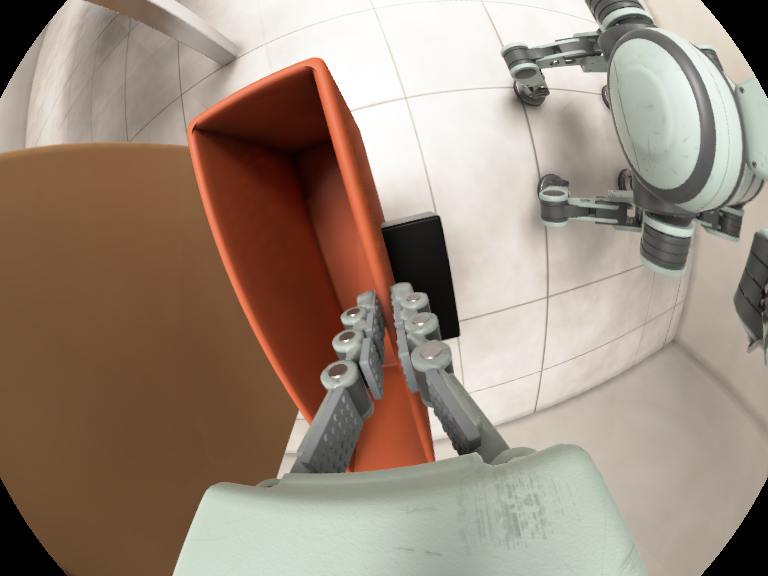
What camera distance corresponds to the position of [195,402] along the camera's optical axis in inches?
9.27

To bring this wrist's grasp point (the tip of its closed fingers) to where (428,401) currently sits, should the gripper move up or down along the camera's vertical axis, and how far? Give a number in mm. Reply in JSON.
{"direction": "down", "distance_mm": 27}

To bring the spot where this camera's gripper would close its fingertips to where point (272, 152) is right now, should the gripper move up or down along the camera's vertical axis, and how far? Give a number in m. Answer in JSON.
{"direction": "up", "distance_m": 0.159}

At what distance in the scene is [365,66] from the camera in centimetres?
45.4

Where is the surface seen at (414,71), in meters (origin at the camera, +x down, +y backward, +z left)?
(-0.513, -0.458, -0.072)

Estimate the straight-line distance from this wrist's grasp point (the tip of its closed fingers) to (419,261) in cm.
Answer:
8.1

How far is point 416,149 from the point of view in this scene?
0.535 meters

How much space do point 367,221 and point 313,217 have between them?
21.0 cm

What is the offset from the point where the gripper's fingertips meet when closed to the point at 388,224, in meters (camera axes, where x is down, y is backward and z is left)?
(-0.071, -0.067, -0.001)

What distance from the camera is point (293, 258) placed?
0.795 ft

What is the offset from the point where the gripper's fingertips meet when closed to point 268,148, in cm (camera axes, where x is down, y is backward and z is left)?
(-16.0, -7.1, 12.1)

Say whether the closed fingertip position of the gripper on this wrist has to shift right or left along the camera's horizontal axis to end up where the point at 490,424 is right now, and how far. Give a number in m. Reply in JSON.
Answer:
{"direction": "right", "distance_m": 0.027}

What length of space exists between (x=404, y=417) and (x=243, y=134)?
0.349 m

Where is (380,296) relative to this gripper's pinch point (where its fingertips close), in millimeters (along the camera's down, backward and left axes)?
(-11, -1, 5)

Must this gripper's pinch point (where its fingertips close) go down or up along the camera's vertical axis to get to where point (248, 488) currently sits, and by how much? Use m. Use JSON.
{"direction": "down", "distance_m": 0.026}

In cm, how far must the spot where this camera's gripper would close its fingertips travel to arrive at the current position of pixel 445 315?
10.1

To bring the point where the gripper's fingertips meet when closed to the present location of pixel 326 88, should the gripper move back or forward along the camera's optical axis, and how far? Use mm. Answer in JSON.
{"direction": "back", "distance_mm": 43}

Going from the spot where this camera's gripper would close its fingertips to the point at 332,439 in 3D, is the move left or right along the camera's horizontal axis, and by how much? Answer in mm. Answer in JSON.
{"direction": "left", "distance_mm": 19}

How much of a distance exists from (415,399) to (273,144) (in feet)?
0.894

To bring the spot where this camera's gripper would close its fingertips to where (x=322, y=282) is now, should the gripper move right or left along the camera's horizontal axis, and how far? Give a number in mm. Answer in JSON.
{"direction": "left", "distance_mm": 79}
